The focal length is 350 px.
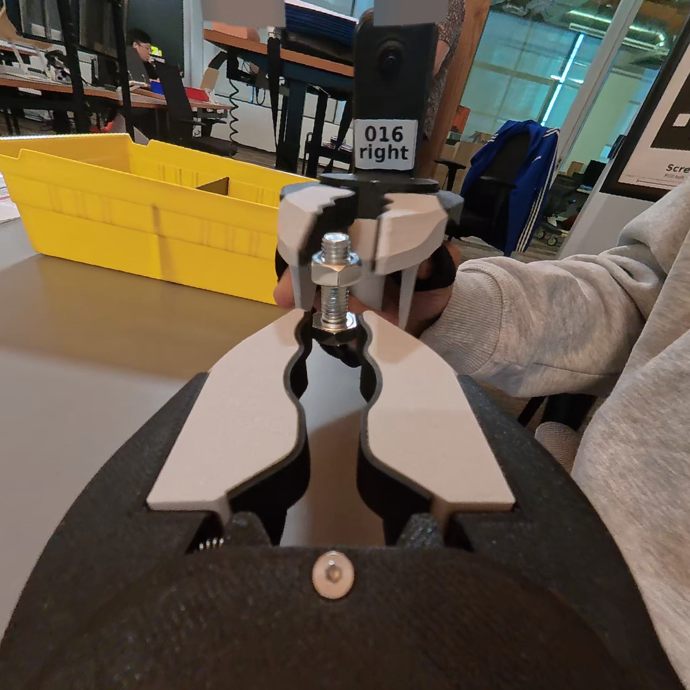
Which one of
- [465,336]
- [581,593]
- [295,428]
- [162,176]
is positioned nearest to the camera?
[581,593]

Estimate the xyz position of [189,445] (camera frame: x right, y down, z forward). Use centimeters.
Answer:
(-3.3, 2.1, 7.4)

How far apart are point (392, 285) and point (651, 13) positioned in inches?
219.44

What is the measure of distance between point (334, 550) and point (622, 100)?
20.073ft

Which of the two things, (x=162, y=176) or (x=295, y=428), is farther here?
(x=162, y=176)

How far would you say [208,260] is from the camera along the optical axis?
13.42 inches

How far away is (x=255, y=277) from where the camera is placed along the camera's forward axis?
349 millimetres

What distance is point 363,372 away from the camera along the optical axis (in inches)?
4.14

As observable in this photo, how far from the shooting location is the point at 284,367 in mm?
96

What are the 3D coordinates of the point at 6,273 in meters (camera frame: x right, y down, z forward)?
(-0.313, -0.067, 0.314)

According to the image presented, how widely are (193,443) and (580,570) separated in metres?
0.072

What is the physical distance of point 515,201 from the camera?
206.3 centimetres

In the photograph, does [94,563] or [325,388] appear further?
[325,388]

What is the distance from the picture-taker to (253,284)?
35.5 cm

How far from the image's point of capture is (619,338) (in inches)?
10.88

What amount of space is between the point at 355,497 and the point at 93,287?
0.308 m

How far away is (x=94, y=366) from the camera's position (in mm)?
244

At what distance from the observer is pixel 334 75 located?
1.375 meters

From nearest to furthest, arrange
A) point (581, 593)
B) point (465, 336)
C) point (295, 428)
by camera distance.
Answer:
point (581, 593), point (295, 428), point (465, 336)

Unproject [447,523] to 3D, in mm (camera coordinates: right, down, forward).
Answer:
(18, 32, 64)

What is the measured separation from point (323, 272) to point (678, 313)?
242 mm

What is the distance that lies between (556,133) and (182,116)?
9.542ft

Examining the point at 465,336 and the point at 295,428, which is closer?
the point at 295,428
